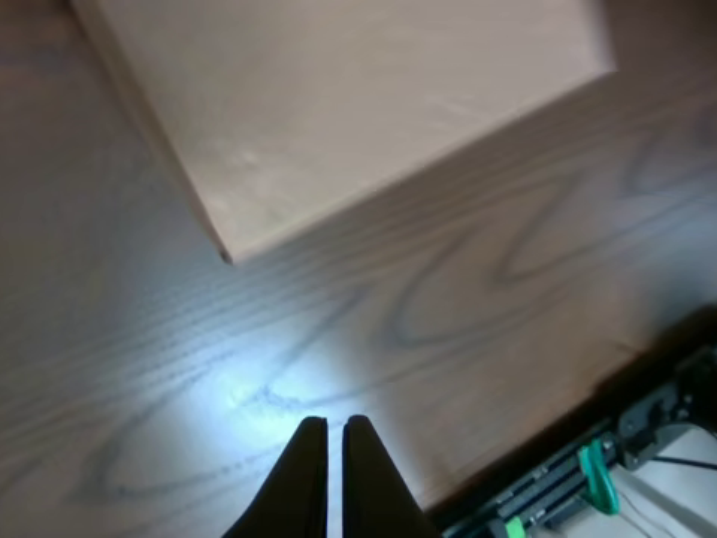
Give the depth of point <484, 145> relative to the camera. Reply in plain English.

I'd say 34 centimetres.

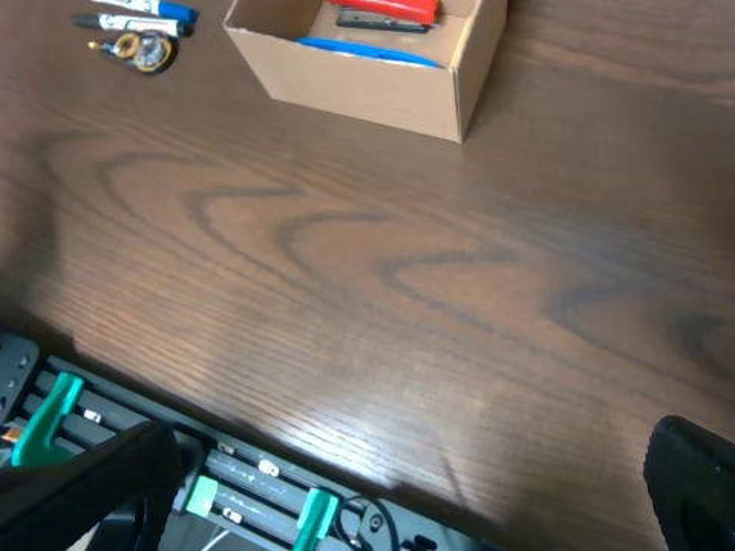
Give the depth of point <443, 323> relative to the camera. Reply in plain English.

I'd say 39 centimetres.

